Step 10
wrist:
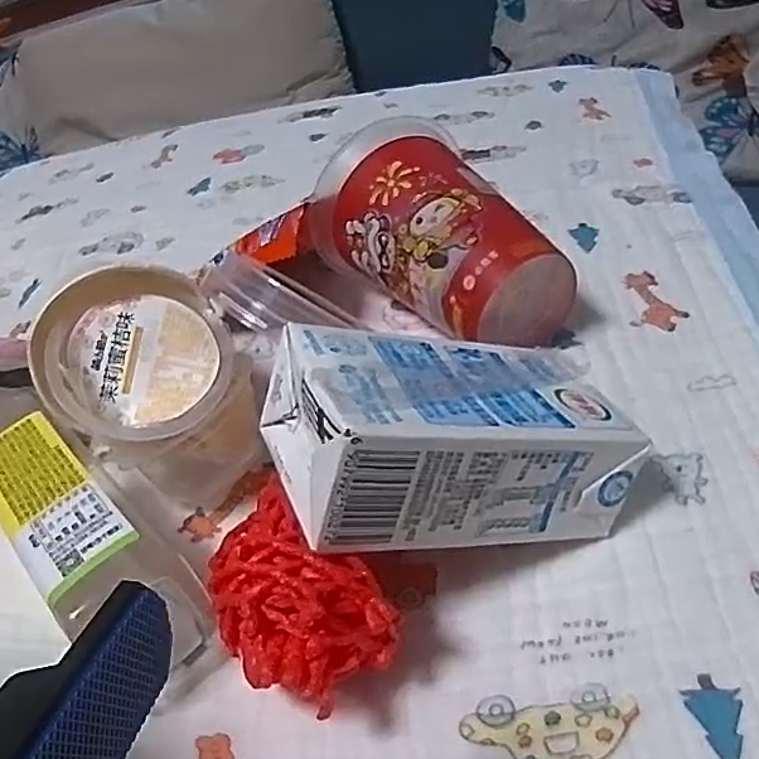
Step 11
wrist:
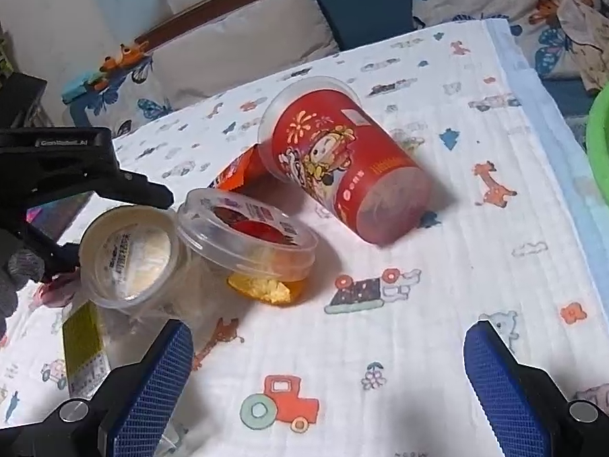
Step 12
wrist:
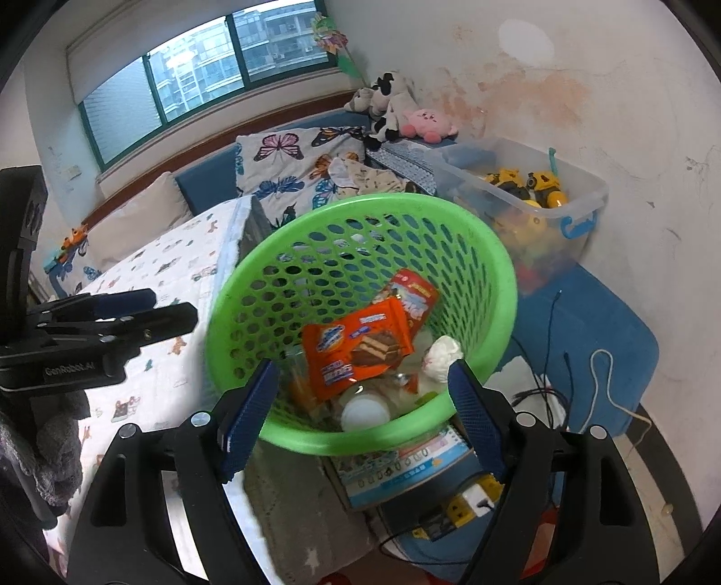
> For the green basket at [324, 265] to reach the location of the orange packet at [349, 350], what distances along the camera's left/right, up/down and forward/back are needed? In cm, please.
3.7 cm to the right; 8.7 cm down; 10.0 cm back
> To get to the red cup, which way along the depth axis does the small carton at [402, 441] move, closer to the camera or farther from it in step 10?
farther
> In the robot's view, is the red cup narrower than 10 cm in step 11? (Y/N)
Y
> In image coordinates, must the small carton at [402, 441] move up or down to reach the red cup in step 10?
up
